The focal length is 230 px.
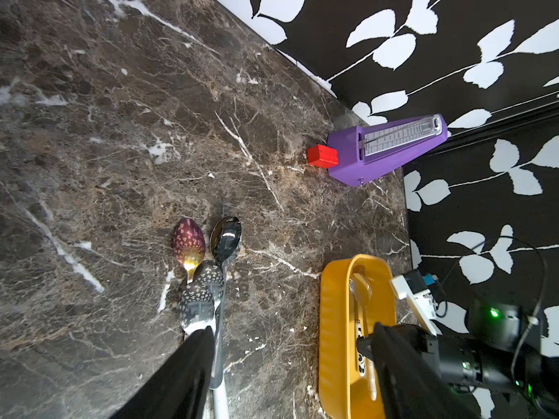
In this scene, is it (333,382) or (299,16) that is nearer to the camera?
(333,382)

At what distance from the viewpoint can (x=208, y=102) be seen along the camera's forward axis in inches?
12.64

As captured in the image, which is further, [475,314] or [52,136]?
[475,314]

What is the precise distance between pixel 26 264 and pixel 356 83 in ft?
1.984

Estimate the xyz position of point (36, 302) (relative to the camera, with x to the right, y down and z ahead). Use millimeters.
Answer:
(-190, 68, 195)

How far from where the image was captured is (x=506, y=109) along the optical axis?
60.0 cm

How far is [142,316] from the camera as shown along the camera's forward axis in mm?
239

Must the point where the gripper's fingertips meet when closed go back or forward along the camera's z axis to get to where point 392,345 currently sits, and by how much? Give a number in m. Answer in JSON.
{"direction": "back", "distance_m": 0.017}

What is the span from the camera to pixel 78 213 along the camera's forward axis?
21.9 cm

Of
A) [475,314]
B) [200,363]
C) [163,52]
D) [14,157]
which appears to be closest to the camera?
[200,363]

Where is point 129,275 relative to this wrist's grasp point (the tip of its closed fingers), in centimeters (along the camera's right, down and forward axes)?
(-14.9, 1.2, 14.1)

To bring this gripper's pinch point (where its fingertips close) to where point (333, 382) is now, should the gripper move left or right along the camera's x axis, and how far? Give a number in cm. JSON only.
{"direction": "right", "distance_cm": 7.6}

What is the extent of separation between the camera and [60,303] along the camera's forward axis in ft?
0.668

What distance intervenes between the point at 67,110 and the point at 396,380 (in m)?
0.308

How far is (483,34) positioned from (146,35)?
55.8cm

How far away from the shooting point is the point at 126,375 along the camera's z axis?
22.5cm

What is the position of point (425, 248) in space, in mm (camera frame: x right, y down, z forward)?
(488, 119, 765)

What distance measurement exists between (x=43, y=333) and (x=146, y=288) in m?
0.074

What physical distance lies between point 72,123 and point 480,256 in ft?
2.980

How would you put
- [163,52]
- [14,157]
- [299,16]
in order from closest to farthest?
[14,157] < [163,52] < [299,16]

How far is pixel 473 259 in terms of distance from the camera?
66.7cm

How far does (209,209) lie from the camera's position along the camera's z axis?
301 millimetres

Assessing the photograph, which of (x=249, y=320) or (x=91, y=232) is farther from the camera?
(x=249, y=320)

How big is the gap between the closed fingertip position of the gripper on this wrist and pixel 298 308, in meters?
0.296

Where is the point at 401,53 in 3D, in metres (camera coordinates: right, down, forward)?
(0.248, -0.296, 0.458)

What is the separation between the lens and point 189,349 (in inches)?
3.19

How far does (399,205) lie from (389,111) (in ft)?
0.854
